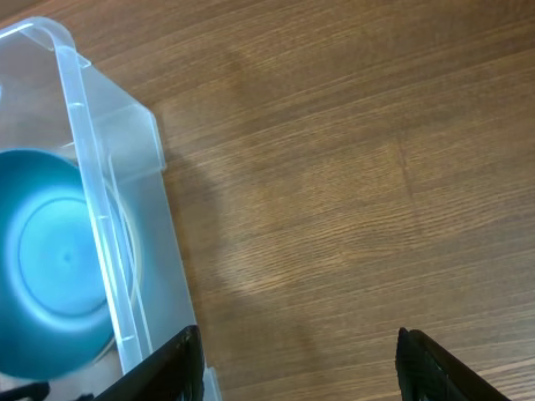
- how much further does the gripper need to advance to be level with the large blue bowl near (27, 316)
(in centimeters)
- ~21.1 centimeters
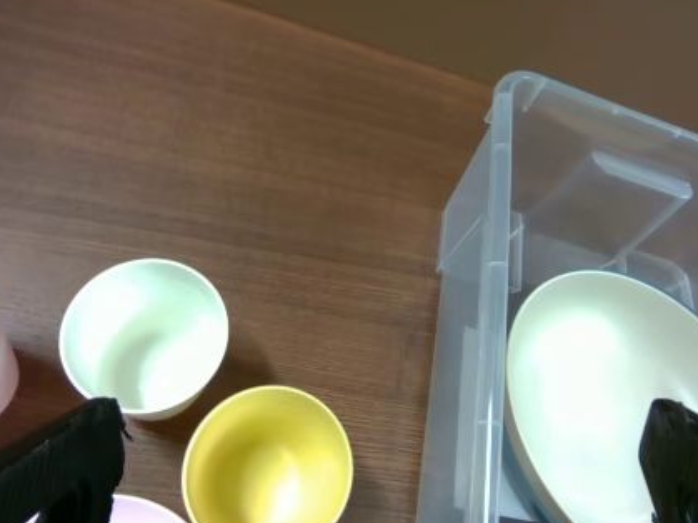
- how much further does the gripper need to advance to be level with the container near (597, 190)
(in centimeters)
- ~31.9 centimeters
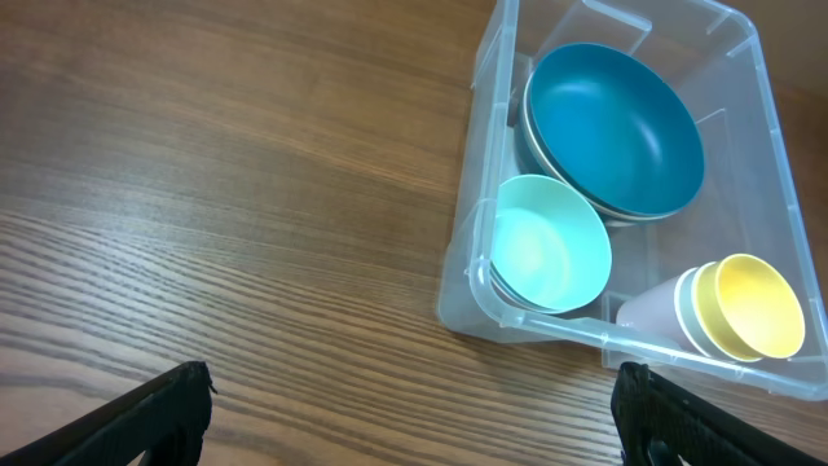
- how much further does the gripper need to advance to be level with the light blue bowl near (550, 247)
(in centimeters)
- ~27.9 centimeters
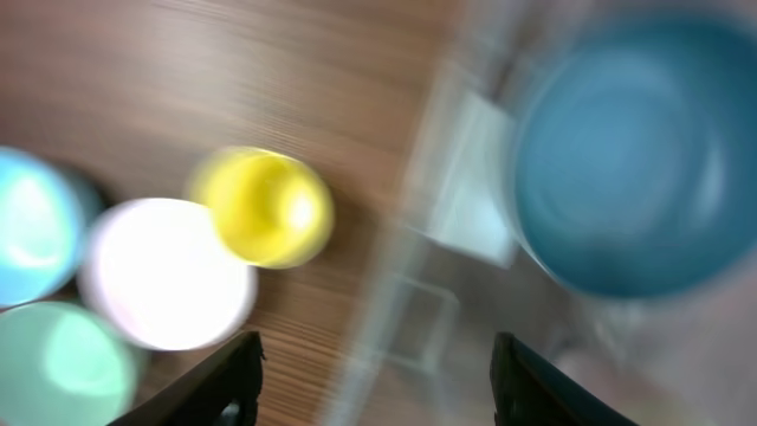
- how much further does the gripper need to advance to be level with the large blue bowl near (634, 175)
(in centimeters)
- ~21.9 centimeters
